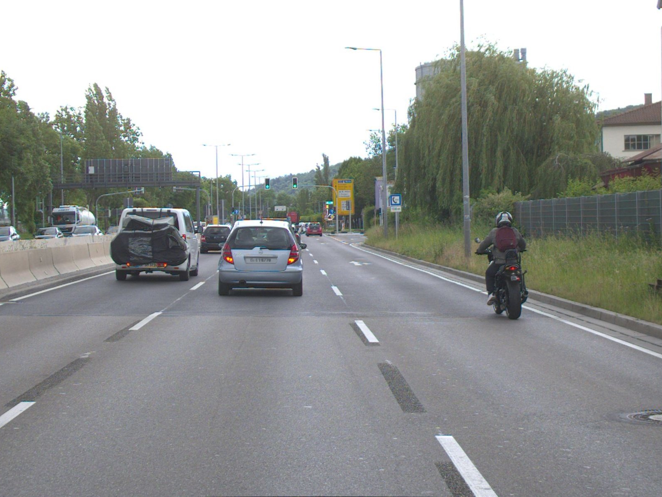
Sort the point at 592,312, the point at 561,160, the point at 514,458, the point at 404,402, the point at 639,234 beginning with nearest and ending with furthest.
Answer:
the point at 514,458 < the point at 404,402 < the point at 592,312 < the point at 639,234 < the point at 561,160

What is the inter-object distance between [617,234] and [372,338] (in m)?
18.7

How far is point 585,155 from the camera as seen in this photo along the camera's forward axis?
76.6 m

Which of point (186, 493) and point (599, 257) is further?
point (599, 257)

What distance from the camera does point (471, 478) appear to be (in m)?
8.63

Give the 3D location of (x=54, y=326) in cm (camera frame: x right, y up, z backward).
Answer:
(-399, -112, -2039)

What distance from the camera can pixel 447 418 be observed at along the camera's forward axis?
36.8 feet

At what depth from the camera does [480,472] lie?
8.81 metres

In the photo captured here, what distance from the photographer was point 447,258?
50084 mm

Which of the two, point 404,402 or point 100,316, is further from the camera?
point 100,316

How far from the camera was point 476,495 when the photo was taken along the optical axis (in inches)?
317

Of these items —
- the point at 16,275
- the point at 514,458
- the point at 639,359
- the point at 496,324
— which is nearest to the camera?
the point at 514,458

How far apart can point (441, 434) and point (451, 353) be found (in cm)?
651

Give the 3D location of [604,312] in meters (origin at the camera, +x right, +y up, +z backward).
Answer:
(4.38, -1.02, -22.76)

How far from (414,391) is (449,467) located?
400 centimetres

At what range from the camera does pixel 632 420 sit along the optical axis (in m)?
11.2

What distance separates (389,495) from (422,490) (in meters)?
0.23

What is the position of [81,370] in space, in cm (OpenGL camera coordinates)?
(-257, -125, -1460)

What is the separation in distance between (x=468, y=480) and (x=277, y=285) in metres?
19.9

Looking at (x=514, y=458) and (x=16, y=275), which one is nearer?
(x=514, y=458)

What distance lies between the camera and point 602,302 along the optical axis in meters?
24.2

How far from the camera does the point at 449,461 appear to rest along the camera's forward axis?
365 inches

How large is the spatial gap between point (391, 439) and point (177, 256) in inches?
956
